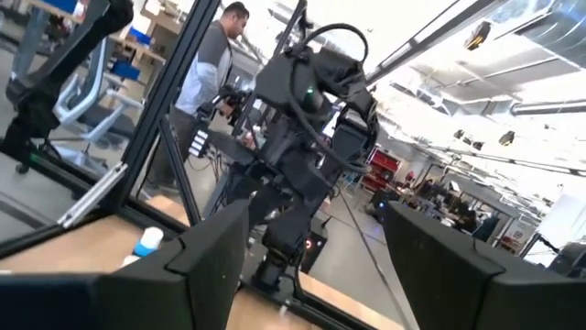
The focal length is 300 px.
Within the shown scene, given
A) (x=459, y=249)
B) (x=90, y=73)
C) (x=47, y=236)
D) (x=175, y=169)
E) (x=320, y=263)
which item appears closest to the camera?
(x=459, y=249)

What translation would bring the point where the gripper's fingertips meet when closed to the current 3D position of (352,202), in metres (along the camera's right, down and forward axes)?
(1.096, 0.690, 5.266)

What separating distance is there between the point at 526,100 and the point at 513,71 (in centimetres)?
55.9

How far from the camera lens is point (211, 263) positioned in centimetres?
6.9

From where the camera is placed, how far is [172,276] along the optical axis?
0.057m

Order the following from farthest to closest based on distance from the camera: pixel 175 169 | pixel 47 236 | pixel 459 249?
1. pixel 175 169
2. pixel 47 236
3. pixel 459 249

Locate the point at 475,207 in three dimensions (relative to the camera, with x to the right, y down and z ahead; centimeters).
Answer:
(298.4, 72.6, 479.0)

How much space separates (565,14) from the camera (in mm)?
2045

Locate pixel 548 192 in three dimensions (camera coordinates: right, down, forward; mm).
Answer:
(3671, 431, 4205)

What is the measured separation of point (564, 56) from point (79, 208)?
328.9 cm

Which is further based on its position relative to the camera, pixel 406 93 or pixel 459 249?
pixel 406 93

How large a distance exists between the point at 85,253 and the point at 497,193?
5.592m

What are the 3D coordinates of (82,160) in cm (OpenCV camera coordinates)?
(-151.5, -1.4, 214.3)

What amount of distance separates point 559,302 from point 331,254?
3.590 meters

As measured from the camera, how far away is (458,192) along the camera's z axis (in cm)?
489.8

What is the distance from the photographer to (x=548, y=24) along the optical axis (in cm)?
218.3

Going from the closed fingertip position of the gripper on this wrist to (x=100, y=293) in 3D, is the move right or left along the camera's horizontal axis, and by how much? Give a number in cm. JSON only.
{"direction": "left", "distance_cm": 3.3}

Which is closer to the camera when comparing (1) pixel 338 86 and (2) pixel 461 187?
(1) pixel 338 86

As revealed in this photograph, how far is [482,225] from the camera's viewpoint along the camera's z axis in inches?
184.55

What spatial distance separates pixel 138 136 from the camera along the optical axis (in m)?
0.594

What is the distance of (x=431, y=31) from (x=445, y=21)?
191mm

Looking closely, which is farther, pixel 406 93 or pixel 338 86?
pixel 406 93

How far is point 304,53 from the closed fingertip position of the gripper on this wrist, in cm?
27.3

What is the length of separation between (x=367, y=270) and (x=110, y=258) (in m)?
3.394

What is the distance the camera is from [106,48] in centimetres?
198.5

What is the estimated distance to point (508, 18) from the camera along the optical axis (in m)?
2.367

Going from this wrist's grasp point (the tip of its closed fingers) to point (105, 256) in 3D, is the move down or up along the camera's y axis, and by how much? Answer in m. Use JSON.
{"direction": "down", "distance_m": 0.139}
